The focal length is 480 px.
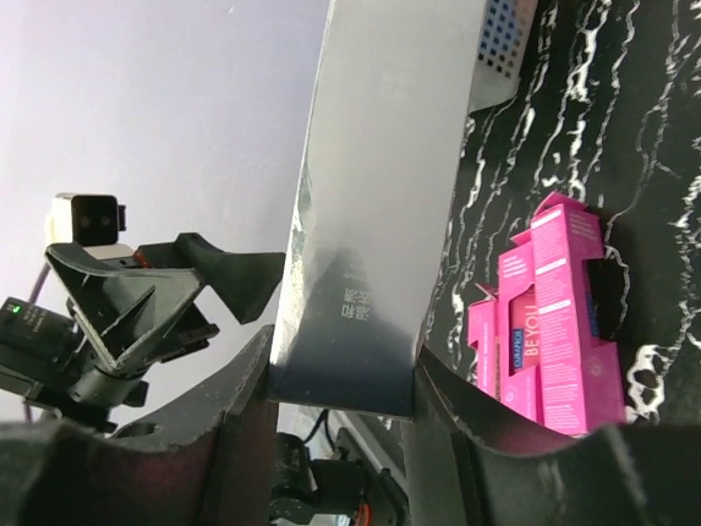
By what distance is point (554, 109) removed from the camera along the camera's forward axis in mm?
425

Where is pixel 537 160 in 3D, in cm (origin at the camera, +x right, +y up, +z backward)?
(16.8, 9.1, -43.2)

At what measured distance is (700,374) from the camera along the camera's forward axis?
0.869 ft

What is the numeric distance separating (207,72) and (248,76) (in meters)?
0.06

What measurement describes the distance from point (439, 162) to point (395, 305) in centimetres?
3.4

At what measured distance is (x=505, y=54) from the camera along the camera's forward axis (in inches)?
17.98

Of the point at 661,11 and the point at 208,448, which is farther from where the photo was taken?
the point at 661,11

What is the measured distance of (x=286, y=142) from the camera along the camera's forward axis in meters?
0.79

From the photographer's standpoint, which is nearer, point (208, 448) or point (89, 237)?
point (208, 448)

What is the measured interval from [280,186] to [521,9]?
452 millimetres

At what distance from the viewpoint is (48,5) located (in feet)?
2.15

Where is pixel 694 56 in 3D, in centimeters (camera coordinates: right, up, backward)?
(22.3, 13.4, -31.4)

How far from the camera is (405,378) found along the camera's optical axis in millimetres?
110

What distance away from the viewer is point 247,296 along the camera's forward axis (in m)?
0.39

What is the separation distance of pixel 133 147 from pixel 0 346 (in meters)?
0.44

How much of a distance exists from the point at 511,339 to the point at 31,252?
690 millimetres

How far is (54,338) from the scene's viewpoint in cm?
36.8

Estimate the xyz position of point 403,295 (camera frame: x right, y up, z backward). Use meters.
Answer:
(0.012, -0.007, -0.110)

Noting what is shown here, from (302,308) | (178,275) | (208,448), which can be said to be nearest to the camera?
(208,448)

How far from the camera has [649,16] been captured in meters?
0.35

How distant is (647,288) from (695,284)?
0.03m

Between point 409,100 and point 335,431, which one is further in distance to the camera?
point 335,431

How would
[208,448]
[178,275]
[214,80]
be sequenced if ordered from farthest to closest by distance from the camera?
1. [214,80]
2. [178,275]
3. [208,448]
